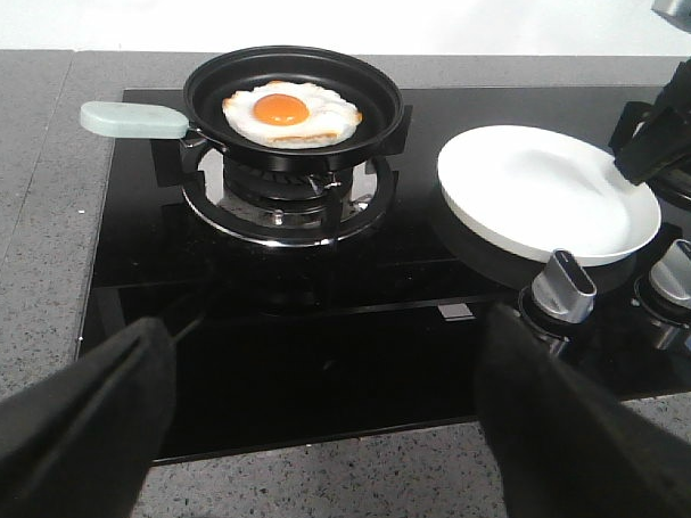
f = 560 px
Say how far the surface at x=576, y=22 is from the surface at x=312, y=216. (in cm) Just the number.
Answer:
53.5
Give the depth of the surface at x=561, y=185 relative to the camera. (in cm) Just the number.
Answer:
50.7
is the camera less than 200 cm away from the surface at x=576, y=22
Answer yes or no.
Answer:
yes
